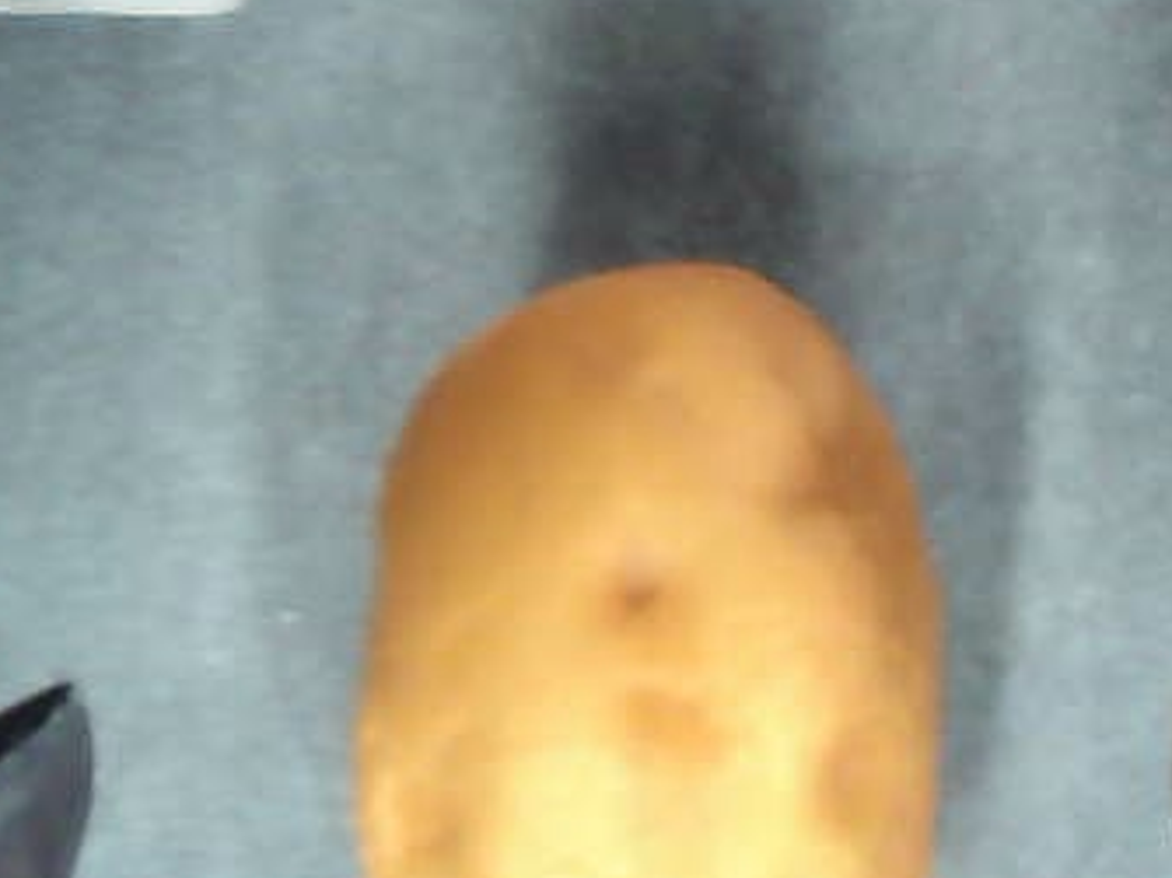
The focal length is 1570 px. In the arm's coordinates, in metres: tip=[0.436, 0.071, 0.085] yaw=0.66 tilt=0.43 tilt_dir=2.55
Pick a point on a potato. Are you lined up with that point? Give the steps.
Potato: pixel (659, 690)
Where the gripper would land: (673, 702)
Offset right in the picture ~ -0.002 m
Offset up in the picture ~ 0.000 m
Picture right, in the arm's axes = (cos(yaw), sin(yaw)) = (cos(0.66), sin(0.66)) = (0.790, 0.613)
Picture up, in the arm's axes = (-sin(yaw), cos(yaw)) = (-0.613, 0.790)
Move = offset right * picture right + offset up * picture up = -0.002 * (0.790, 0.613) + 0.000 * (-0.613, 0.790) = (-0.002, -0.001) m
Target = tip + move = (0.436, 0.071) + (-0.002, -0.001) = (0.434, 0.070) m
Length of the move = sqrt((-0.002)**2 + (-0.001)**2) = 0.002 m
Lined up (within 0.02 m)? 0.002 < 0.02, so yes
